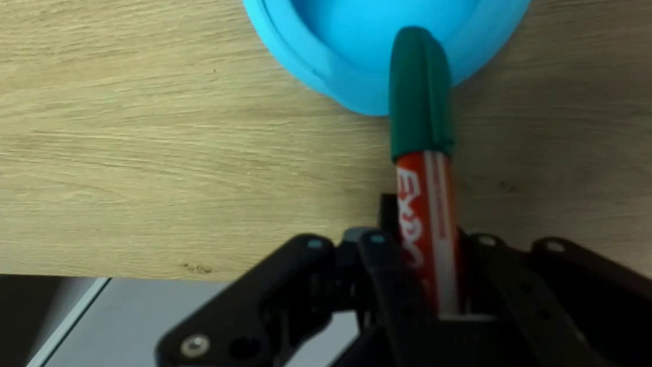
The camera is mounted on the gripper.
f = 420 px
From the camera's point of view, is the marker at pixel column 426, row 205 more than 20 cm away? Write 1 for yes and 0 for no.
0

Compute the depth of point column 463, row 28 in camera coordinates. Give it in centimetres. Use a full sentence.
The z-distance from the camera to point column 463, row 28 is 15.8 cm.

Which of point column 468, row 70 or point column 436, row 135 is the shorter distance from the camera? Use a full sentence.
The nearer to the camera, of point column 468, row 70 and point column 436, row 135, is point column 436, row 135.

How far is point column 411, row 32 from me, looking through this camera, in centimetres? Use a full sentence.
The distance from the camera to point column 411, row 32 is 15.3 cm.

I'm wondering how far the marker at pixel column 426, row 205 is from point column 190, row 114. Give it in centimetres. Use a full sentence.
Between point column 190, row 114 and the marker at pixel column 426, row 205, the distance is 19.6 cm.

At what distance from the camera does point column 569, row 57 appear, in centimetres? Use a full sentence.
Point column 569, row 57 lies at roughly 22.2 cm from the camera.

